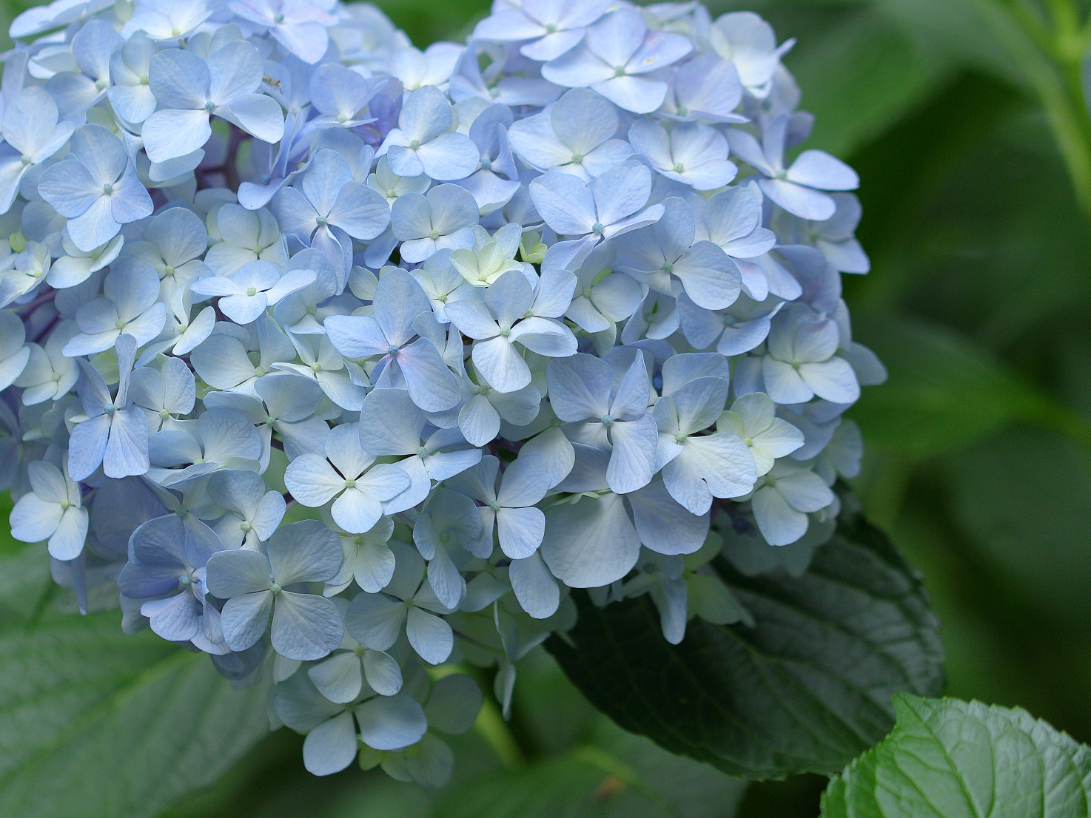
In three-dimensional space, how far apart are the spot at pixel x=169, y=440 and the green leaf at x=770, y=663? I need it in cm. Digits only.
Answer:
11.4
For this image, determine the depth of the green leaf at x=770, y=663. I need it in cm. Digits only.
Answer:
28.9
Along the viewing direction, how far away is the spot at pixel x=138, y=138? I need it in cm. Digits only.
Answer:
26.0
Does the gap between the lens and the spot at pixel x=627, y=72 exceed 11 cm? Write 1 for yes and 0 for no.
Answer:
1
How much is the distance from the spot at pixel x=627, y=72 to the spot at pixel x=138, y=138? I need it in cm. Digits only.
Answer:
7.6
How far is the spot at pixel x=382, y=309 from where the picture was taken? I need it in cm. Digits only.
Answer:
24.3
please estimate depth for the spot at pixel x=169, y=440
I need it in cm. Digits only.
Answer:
24.3
